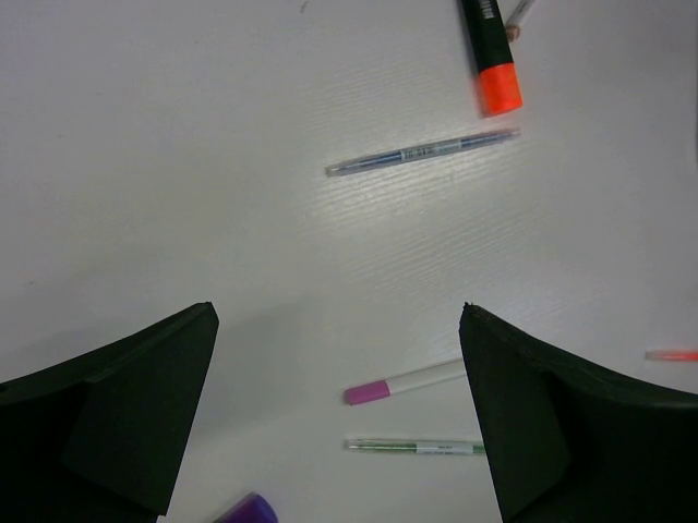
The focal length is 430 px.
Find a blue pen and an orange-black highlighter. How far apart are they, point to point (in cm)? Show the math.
Blue pen: pixel (461, 144), depth: about 32.5 cm
Orange-black highlighter: pixel (500, 93), depth: about 31.7 cm
Offset across the image: about 4.5 cm
Depth offset = 32.5 - 31.7 = 0.8 cm
Distance = sqrt(offset across the image^2 + depth offset^2) = sqrt(4.5^2 + 0.8^2) = 4.6 cm
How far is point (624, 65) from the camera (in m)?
0.35
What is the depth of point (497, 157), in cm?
33.3
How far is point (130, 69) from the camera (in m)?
0.27
